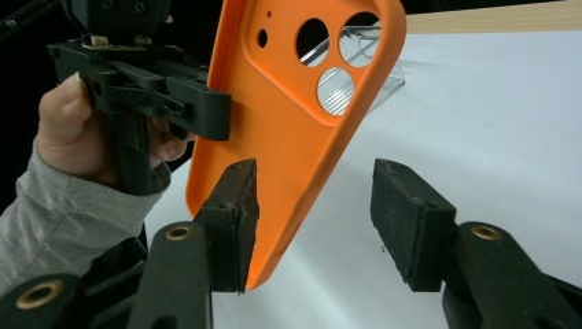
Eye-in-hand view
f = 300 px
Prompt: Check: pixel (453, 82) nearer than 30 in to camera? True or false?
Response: True.

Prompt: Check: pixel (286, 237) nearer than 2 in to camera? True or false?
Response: False.

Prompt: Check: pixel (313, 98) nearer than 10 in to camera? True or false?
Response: True.

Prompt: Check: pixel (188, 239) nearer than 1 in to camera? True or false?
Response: False.

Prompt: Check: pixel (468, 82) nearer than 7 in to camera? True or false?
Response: False.

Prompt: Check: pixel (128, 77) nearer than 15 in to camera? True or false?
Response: True.

